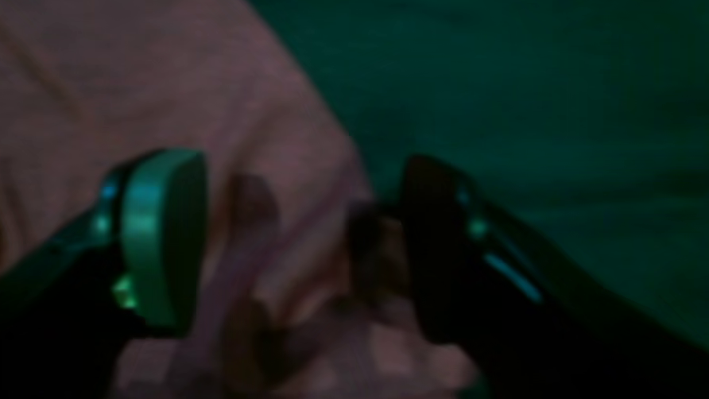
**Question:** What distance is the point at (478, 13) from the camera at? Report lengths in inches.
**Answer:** It's 6.2 inches away.

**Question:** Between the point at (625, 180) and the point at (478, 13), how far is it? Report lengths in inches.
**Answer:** The distance is about 3.0 inches.

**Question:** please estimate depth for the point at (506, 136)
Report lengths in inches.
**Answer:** I'd say 6.4 inches.

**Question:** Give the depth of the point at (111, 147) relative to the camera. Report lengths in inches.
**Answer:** About 6.1 inches from the camera.

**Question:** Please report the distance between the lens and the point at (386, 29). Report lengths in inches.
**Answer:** Somewhere near 6.2 inches.

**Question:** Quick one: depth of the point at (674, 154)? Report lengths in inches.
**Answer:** Around 6.5 inches.

